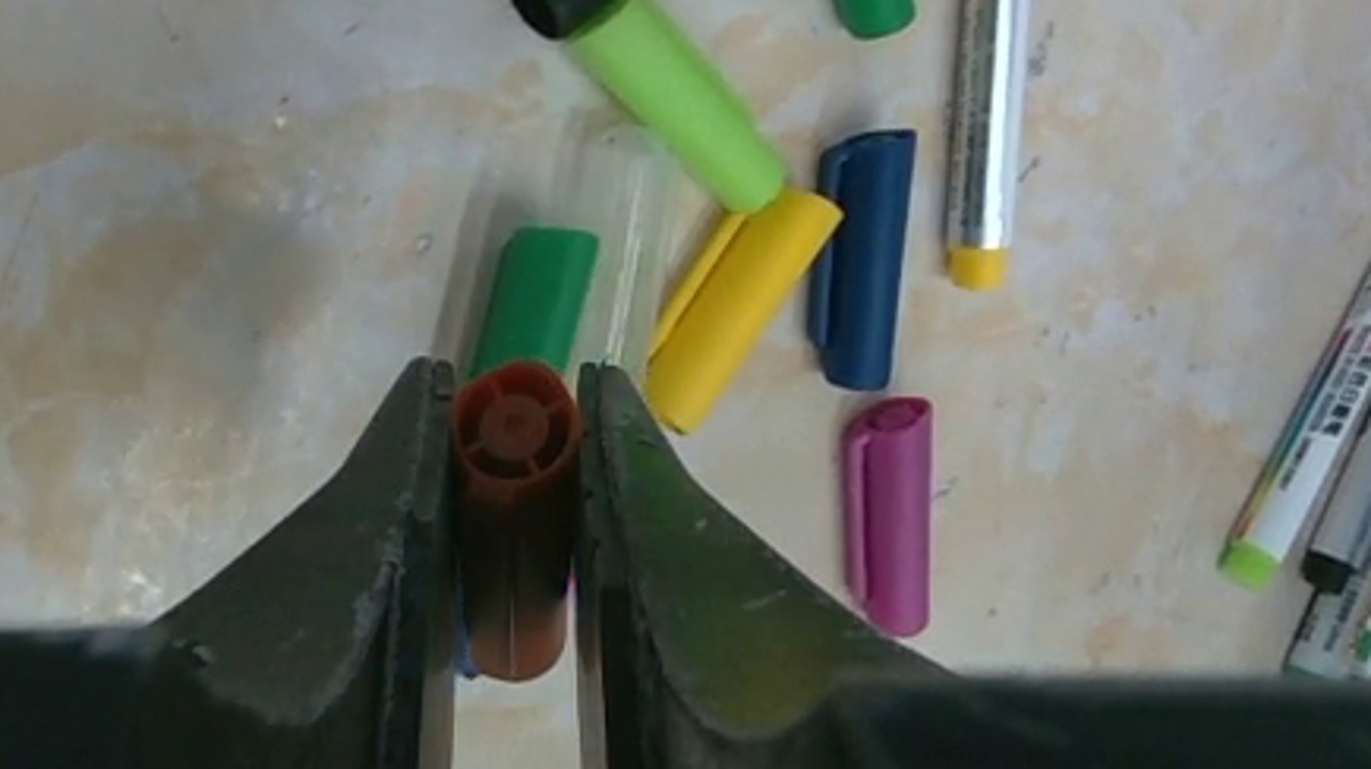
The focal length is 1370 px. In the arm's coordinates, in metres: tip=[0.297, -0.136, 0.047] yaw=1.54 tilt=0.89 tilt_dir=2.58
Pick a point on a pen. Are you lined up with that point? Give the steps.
Pen: pixel (991, 118)
Spot straight below the gripper: (370, 334)
Error right in the picture: about 0.110 m
Error up in the picture: about 0.026 m
Picture right, in the arm's axes = (cos(yaw), sin(yaw)) = (cos(1.54), sin(1.54)) = (0.031, 1.000)
Picture up, in the arm's axes = (-sin(yaw), cos(yaw)) = (-1.000, 0.031)
Move = error right * picture right + error up * picture up = 0.110 * (0.031, 1.000) + 0.026 * (-1.000, 0.031) = (-0.023, 0.111) m
Target = tip + move = (0.297, -0.136) + (-0.023, 0.111) = (0.274, -0.025) m
Length of the move = sqrt((-0.023)^2 + 0.111^2) = 0.113 m
Lined up (within 0.02 m)? 0.113 >= 0.02, so no
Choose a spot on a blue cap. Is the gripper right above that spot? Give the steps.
Blue cap: pixel (871, 159)
Spot straight below the gripper: (370, 334)
Error right in the picture: about 0.081 m
Error up in the picture: about 0.021 m
Picture right, in the arm's axes = (cos(yaw), sin(yaw)) = (cos(1.54), sin(1.54)) = (0.031, 1.000)
Picture up, in the arm's axes = (-sin(yaw), cos(yaw)) = (-1.000, 0.031)
Move = error right * picture right + error up * picture up = 0.081 * (0.031, 1.000) + 0.021 * (-1.000, 0.031) = (-0.018, 0.082) m
Target = tip + move = (0.297, -0.136) + (-0.018, 0.082) = (0.279, -0.054) m
Length of the move = sqrt((-0.018)^2 + 0.082^2) = 0.084 m
Lined up (within 0.02 m)? 0.084 >= 0.02, so no
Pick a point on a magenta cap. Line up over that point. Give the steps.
Magenta cap: pixel (890, 433)
Spot straight below the gripper: (370, 334)
Error right in the picture: about 0.092 m
Error up in the picture: about -0.025 m
Picture right, in the arm's axes = (cos(yaw), sin(yaw)) = (cos(1.54), sin(1.54)) = (0.031, 1.000)
Picture up, in the arm's axes = (-sin(yaw), cos(yaw)) = (-1.000, 0.031)
Move = error right * picture right + error up * picture up = 0.092 * (0.031, 1.000) + (-0.025) * (-1.000, 0.031) = (0.028, 0.091) m
Target = tip + move = (0.297, -0.136) + (0.028, 0.091) = (0.325, -0.045) m
Length of the move = sqrt(0.028^2 + 0.091^2) = 0.095 m
Already lined up (within 0.02 m)? 0.095 >= 0.02, so no
